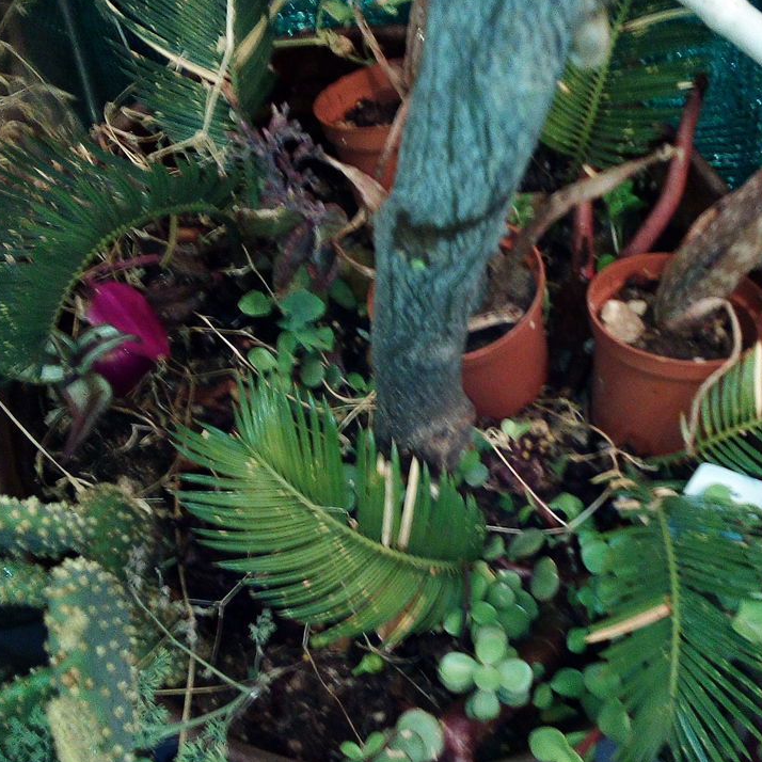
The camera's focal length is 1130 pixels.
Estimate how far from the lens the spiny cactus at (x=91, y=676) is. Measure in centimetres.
The spiny cactus at (x=91, y=676) sits about 52.5 cm away.

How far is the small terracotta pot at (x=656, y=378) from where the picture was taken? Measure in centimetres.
Roughly 65.6 cm.

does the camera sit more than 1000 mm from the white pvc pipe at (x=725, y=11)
no

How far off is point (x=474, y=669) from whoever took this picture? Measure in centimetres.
Depth: 54.6 cm.

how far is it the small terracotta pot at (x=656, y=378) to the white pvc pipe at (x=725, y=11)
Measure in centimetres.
Estimated: 21.6 cm.

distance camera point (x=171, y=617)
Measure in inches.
Depth: 24.8 in.

